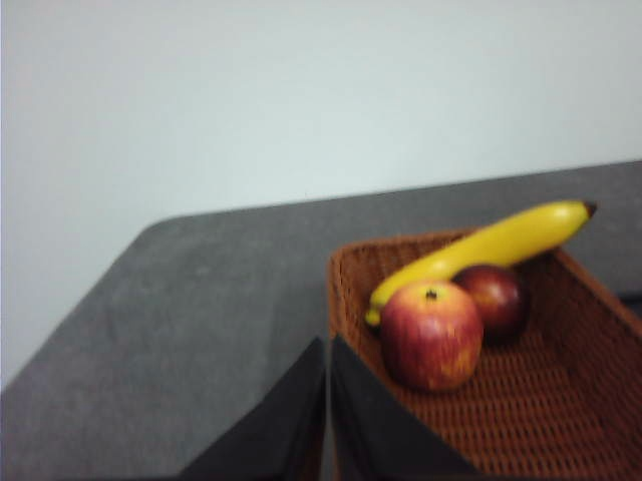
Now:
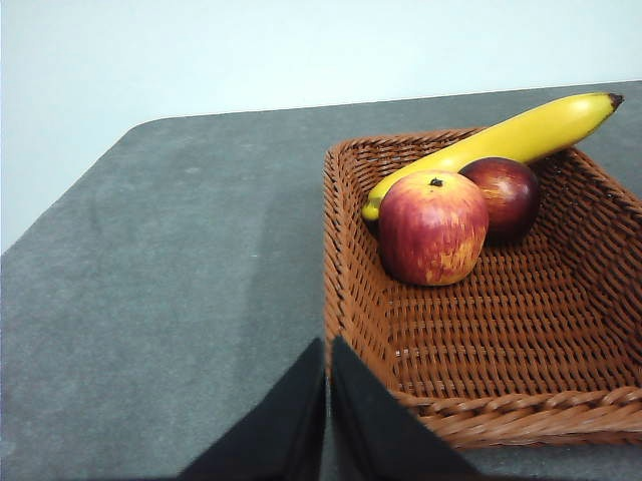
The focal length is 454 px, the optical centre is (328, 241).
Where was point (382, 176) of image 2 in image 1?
[382, 279]
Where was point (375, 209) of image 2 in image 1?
[377, 316]
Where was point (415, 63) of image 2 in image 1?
[407, 159]
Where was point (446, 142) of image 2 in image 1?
[440, 245]
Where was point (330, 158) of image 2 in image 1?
[332, 265]
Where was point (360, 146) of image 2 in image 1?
[360, 251]
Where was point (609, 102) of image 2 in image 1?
[584, 210]
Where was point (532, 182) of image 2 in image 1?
[520, 287]
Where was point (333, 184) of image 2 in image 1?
[336, 292]
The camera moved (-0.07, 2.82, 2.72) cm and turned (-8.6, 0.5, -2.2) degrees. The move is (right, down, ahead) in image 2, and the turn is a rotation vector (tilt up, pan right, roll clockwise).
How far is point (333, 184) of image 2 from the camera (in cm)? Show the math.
Same point in image 1: (336, 292)
Lens distortion: small
With the camera's turn undone = (336, 292) rotated by (8.6, -0.5, 2.2) degrees = (331, 224)
Disparity in y = 224 − 184 = 40 px
Pixels from centre = 224 − 241 = -17 px
Depth = (focal length × move down − pixels from centre × move ahead) ÷ disparity = (454 × 2.82 − (-17) × 2.72) ÷ 40 = (1280.28 − (-46.24)) ÷ 40 = 1326.52 ÷ 40 = 33.2 cm
